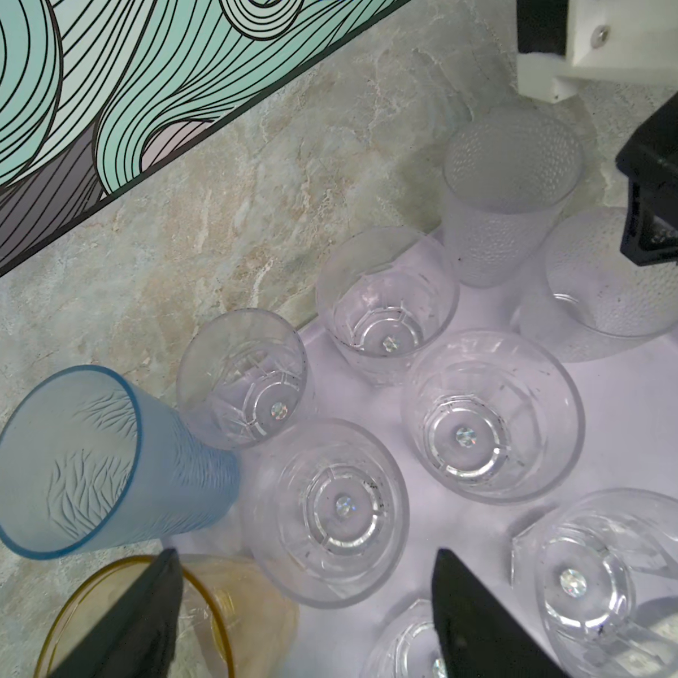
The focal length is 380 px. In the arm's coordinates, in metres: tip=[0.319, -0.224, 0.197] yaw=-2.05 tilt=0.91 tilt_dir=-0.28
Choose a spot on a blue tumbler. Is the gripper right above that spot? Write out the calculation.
Blue tumbler: pixel (99, 464)
Going straight down, the gripper lands at: (369, 545)
Offset right in the image ≈ -0.160 m
Offset up in the image ≈ 0.046 m
Image right, in the arm's axes = (cos(yaw), sin(yaw)) = (cos(-2.05), sin(-2.05)) = (-0.461, -0.887)
Image up, in the arm's axes = (-sin(yaw), cos(yaw)) = (0.887, -0.461)
Move = offset right × image right + offset up × image up = -0.160 × (-0.461, -0.887) + 0.046 × (0.887, -0.461) = (0.115, 0.121) m
Goal = tip + move = (0.319, -0.224) + (0.115, 0.121) = (0.434, -0.103) m
Length of the move = √(0.115² + 0.121²) = 0.167 m
Lined up (within 0.02 m)? 0.167 ≥ 0.02, so no
